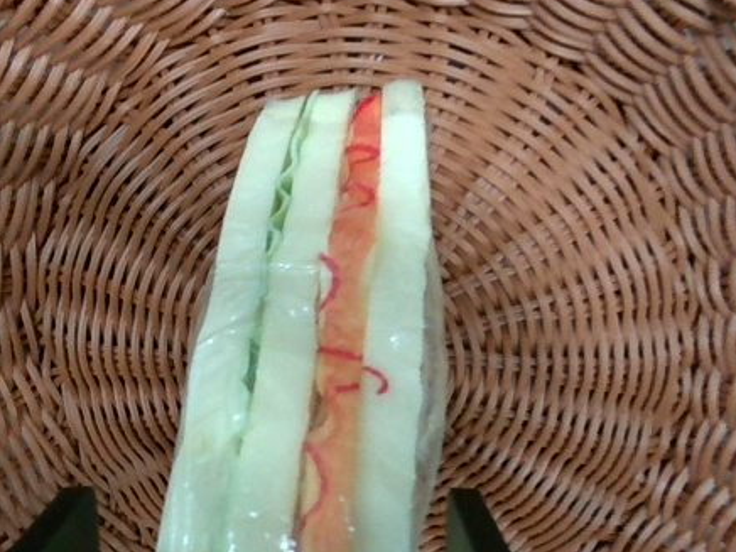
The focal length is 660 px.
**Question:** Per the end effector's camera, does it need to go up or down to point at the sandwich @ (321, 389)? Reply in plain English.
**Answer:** Nudge it up.

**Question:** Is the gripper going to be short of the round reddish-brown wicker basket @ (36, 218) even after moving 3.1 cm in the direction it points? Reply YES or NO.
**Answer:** YES

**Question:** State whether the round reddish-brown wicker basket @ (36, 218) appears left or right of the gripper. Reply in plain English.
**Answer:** I'd say left.

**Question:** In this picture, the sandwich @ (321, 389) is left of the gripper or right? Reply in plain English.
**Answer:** right

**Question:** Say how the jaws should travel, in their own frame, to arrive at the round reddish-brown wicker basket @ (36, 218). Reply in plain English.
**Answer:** Move 8.2 cm left, 6.8 cm up and 6.1 cm forward.

